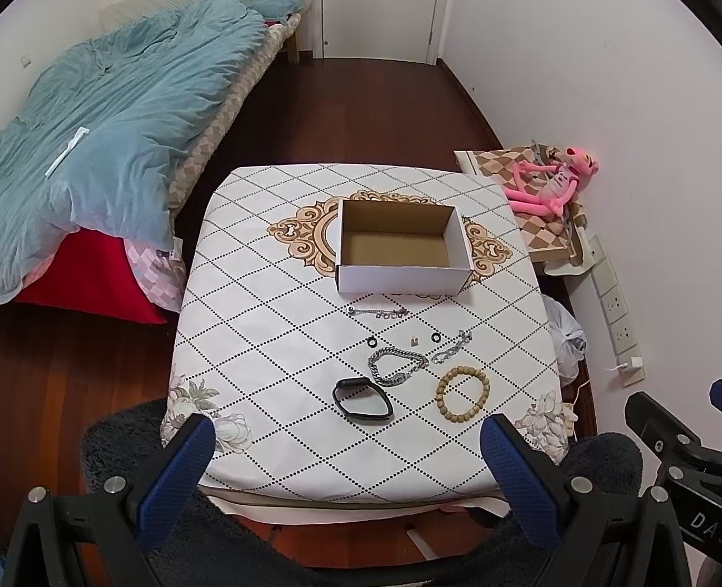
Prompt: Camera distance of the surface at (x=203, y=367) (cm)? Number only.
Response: 38.7

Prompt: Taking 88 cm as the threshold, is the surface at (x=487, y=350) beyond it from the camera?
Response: Nope.

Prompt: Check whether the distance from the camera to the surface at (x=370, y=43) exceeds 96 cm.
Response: Yep.

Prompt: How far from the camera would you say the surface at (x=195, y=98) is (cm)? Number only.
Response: 59.2

